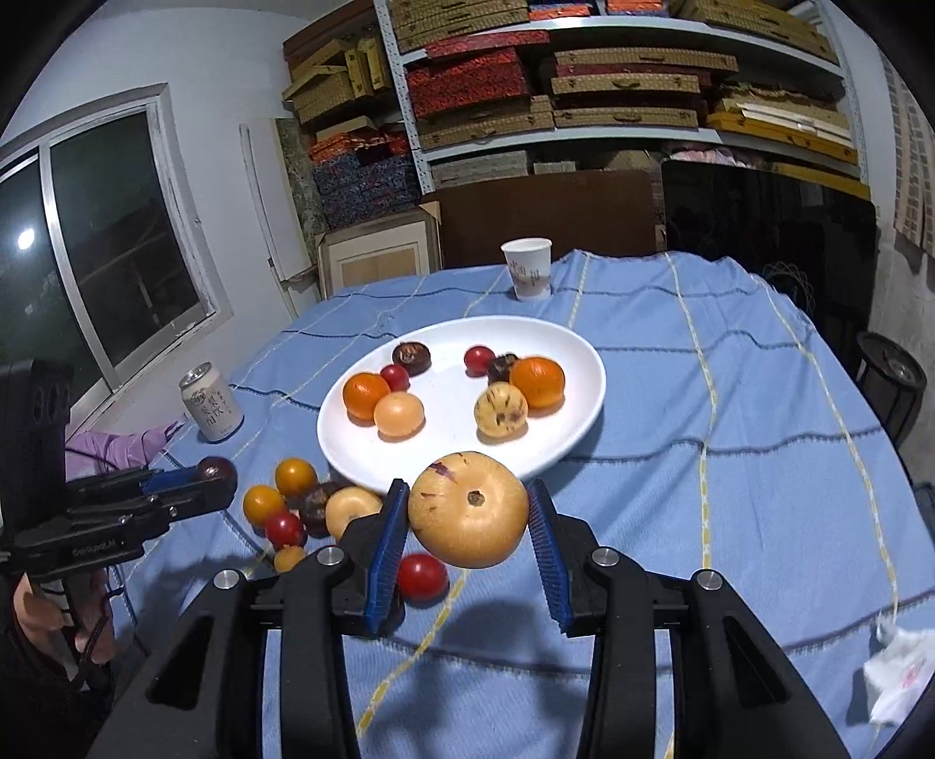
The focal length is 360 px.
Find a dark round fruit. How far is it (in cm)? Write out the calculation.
Pixel: (414, 357)
Opposite edges: (398, 344), (427, 369)
Size in the image = sqrt((427 - 398)^2 + (369 - 344)^2) = 38 px
Physical size ≈ 4.2 cm
Depth = focal length * physical size / size in the image = 360 * 4.2 / 38 = 39.8 cm
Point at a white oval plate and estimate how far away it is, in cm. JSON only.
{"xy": [446, 391], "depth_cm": 35.5}
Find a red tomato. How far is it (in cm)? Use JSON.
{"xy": [423, 575], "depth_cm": 18.3}
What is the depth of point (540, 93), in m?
0.932
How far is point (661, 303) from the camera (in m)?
0.432
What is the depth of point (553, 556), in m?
0.082
